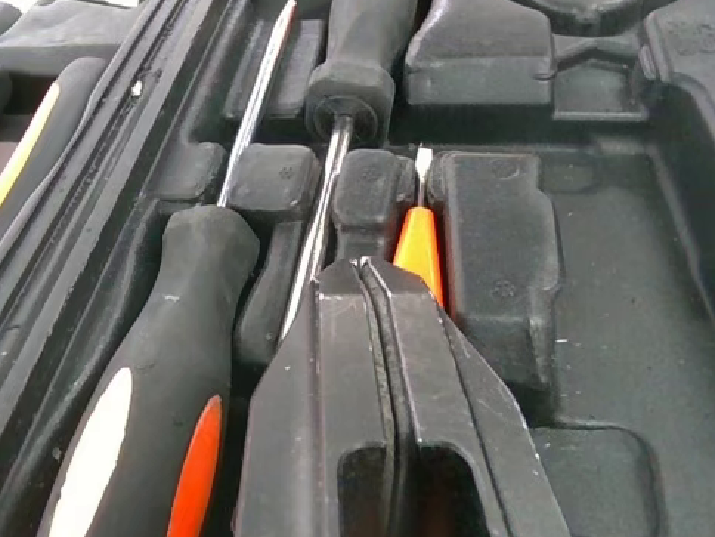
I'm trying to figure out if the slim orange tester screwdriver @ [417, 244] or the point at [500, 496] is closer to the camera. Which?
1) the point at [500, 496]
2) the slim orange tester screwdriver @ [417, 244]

1) the point at [500, 496]

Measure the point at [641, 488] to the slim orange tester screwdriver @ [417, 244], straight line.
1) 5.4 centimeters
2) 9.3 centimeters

1) 5.4 centimeters

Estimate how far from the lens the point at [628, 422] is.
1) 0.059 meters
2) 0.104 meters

2) 0.104 meters

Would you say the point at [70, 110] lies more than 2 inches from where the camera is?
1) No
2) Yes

2) Yes

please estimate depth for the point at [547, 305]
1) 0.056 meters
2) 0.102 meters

2) 0.102 meters

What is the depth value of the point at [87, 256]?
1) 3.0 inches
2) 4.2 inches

2) 4.2 inches

